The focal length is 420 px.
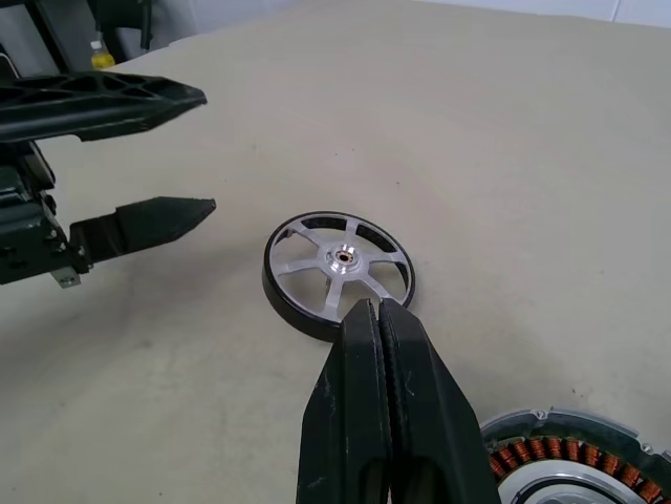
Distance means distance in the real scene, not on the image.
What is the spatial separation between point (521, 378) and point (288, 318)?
114 mm

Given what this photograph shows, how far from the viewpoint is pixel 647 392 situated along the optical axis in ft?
0.562

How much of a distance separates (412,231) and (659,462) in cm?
16.5

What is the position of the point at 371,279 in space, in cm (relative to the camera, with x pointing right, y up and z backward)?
(2.2, -1.6, -22.2)

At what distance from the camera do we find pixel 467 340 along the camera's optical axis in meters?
0.202

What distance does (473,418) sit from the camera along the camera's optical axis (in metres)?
0.064

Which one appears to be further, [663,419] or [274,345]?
[274,345]

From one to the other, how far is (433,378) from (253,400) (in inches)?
5.73

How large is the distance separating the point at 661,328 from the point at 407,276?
0.123 m

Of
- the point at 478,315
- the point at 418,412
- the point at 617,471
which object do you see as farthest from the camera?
the point at 478,315

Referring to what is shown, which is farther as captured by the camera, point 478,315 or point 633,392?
point 478,315

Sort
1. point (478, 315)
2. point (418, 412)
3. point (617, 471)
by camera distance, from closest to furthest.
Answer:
point (418, 412) < point (617, 471) < point (478, 315)

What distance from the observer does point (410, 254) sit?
250 millimetres

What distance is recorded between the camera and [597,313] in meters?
0.204

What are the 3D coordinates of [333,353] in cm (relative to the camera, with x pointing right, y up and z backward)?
(0.0, -1.9, -7.7)

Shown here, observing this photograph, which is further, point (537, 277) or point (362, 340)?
point (537, 277)

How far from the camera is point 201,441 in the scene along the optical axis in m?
0.182

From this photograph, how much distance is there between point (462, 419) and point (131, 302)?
0.234 meters

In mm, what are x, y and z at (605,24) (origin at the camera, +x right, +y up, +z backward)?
(361, 297, -533)

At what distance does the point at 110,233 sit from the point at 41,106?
8.3cm

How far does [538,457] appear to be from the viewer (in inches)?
5.58

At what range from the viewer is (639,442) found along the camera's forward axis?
0.137 m

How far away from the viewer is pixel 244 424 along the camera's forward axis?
186 mm
